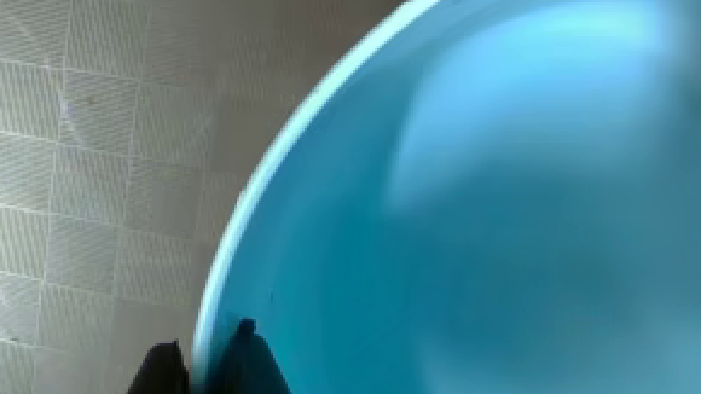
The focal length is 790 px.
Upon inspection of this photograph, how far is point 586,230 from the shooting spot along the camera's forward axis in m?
0.133

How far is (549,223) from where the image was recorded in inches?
5.20

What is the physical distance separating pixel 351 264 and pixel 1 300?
62 mm

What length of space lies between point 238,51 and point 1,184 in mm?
47

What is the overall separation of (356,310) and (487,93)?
39 millimetres

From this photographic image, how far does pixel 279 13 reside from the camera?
12.2 centimetres

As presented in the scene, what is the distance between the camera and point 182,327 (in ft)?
0.445

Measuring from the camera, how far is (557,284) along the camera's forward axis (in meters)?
0.135

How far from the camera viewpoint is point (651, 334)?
0.138 meters

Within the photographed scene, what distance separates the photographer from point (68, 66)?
0.402 feet

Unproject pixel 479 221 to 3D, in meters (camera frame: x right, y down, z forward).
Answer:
(0.019, 0.003, 0.131)

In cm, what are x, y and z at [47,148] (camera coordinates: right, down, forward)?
(-5.1, -0.8, 12.6)

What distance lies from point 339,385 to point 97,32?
6.8 centimetres

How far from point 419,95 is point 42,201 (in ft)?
0.213

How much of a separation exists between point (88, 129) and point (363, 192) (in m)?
0.046

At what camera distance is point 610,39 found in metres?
0.121

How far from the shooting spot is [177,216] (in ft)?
0.428

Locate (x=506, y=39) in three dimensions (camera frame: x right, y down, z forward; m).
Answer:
(0.022, -0.023, 0.119)
